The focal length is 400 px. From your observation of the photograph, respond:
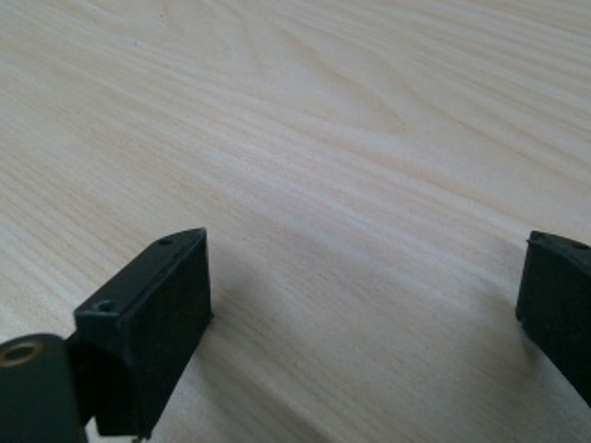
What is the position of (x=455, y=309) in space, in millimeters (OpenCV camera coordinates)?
(41, 22, 100)

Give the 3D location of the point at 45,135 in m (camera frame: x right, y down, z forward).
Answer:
(-0.082, -0.028, 0.138)

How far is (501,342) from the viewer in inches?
3.75

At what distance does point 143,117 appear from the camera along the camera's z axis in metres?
0.140

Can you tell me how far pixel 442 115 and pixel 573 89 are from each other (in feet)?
0.165

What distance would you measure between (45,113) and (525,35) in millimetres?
179

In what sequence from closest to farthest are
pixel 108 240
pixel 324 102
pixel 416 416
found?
pixel 416 416 < pixel 108 240 < pixel 324 102

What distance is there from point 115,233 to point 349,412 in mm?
80

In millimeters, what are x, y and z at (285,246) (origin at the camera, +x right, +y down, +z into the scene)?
(-3, 7, 112)

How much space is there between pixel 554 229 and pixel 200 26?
148 mm

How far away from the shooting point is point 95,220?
0.394ft

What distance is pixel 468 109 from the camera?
0.436ft

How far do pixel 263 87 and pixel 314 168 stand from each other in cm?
4.0

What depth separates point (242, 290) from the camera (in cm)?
10.6

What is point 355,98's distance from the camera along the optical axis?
0.138 metres

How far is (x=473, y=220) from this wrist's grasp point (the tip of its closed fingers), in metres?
0.035

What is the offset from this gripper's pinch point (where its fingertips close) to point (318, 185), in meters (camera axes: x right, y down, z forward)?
(-0.010, -0.017, 0.010)

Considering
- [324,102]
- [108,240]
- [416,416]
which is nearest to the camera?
[416,416]

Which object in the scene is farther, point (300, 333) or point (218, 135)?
point (218, 135)

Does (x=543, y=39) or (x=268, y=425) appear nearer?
(x=268, y=425)

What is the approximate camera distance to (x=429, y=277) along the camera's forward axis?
0.105 metres

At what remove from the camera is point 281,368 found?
9.6cm

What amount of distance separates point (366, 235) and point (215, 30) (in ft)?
0.350

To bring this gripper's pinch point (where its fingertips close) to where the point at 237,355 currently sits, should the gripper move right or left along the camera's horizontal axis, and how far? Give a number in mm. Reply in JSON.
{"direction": "left", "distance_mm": 31}

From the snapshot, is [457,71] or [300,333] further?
[457,71]

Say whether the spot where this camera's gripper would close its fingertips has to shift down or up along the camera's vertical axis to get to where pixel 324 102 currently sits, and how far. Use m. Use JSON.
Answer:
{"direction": "up", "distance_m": 0.048}

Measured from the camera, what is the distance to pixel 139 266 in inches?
2.73
